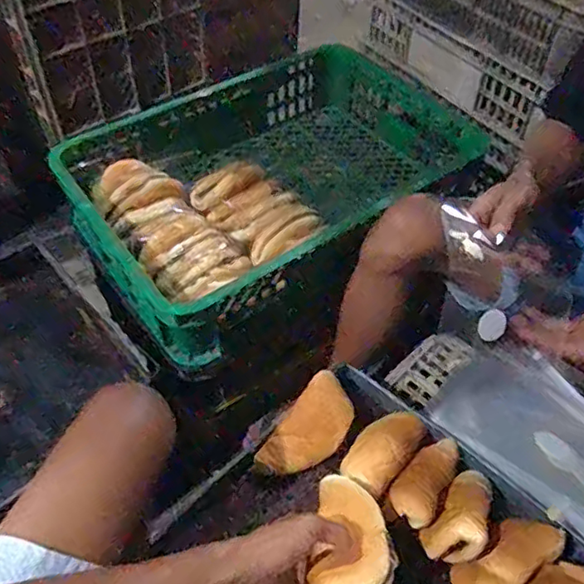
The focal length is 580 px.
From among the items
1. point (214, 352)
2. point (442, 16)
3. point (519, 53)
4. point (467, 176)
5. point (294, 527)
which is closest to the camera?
point (294, 527)

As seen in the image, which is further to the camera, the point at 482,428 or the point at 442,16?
the point at 442,16

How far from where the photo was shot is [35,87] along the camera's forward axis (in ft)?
3.840

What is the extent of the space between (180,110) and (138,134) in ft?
0.297

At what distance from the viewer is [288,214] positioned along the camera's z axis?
35.65 inches

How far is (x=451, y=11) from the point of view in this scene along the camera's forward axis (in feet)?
3.944

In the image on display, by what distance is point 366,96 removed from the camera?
3.889 ft

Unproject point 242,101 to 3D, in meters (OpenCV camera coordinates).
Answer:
(-0.095, -0.366, 1.109)

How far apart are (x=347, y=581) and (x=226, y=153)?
82.1cm

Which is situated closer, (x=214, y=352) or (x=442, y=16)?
(x=214, y=352)

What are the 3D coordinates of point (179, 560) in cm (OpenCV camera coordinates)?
(-9.2, 22.0, 47.3)

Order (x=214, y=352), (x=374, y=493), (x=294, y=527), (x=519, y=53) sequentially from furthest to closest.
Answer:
(x=519, y=53)
(x=214, y=352)
(x=374, y=493)
(x=294, y=527)

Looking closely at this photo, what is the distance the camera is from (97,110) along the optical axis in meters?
1.354

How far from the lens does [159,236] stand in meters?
0.904

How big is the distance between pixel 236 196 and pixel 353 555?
622 mm

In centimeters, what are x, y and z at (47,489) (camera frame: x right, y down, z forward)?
(-21.5, 17.3, 50.7)

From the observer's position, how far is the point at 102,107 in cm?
136.2

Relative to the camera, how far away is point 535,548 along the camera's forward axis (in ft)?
2.021

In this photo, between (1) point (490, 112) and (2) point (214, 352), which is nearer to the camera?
(2) point (214, 352)

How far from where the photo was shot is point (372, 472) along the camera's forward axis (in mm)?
660

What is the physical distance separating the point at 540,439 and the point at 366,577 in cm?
32.6

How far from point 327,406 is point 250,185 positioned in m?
0.437

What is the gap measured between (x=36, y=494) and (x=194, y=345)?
35.1 centimetres
